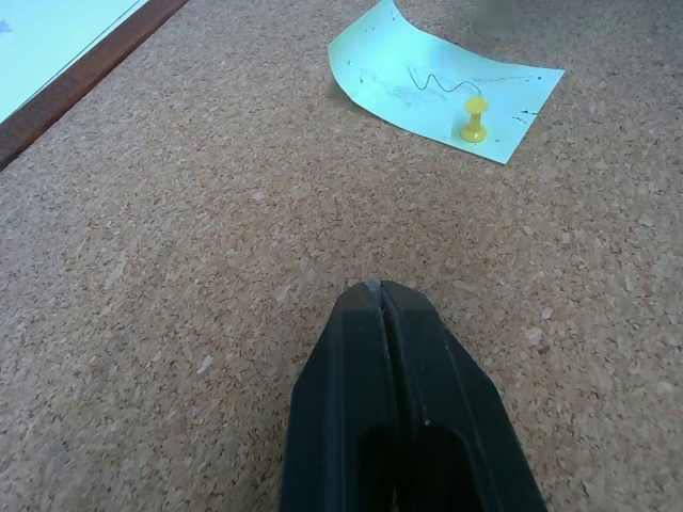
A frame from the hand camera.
> In this picture, how far from the camera is the yellow pushpin at [475, 117]? Answer in centimetres.
12.9 cm
> If you measured from the camera, would the spot at [9, 361] or the spot at [413, 25] be closer?
the spot at [9, 361]
> distance camera the spot at [417, 118]
Answer in centimetres.
14.2 cm
> Is the spot at [215, 376] less than 17 cm from the camera?
yes
